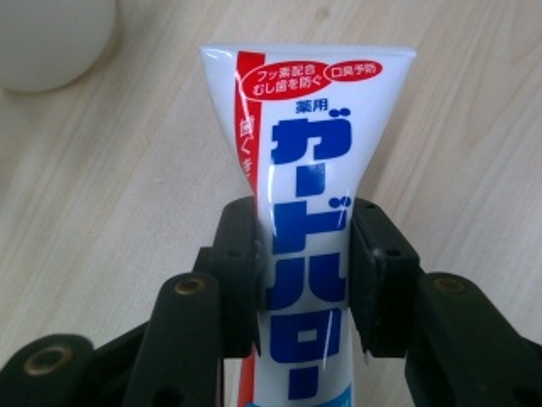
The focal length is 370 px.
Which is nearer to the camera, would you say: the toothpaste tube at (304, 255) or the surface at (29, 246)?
The toothpaste tube at (304, 255)

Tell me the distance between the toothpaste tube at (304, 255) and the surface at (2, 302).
5.5 inches

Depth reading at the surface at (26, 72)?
5.4 inches

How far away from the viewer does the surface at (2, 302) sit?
6.0 inches

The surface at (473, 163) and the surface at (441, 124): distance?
0.8 inches

